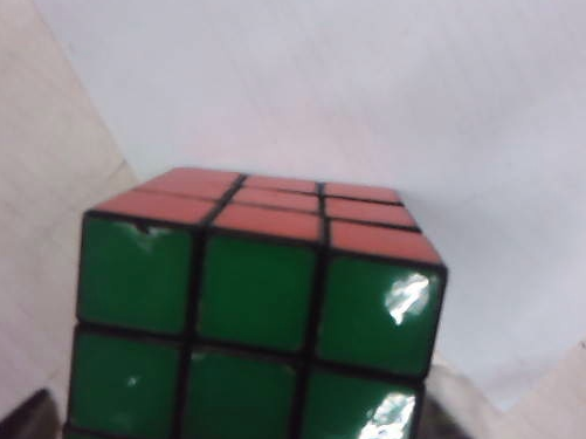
1. How far does the cube located at [257, 310] lie from the point of view of this shot?
9 cm, roughly.
2. Given the wrist camera frame, should the end effector be moved up or down to point directly at the cube located at [257, 310]?
Shift up.
